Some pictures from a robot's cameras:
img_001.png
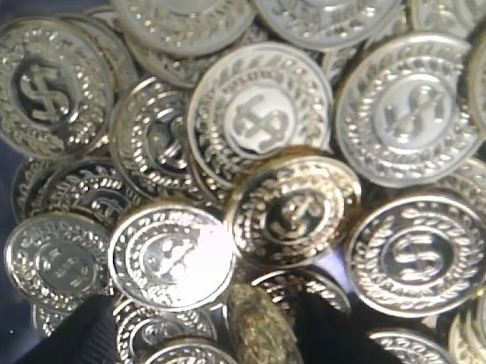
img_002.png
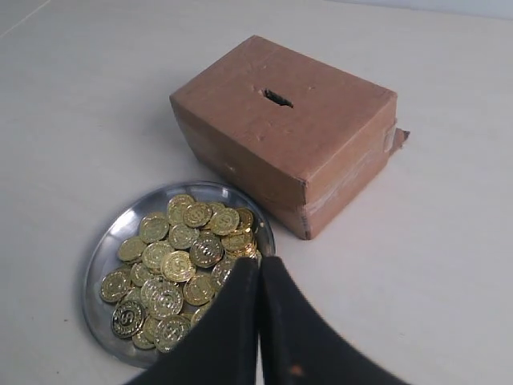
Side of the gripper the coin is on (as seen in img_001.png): left
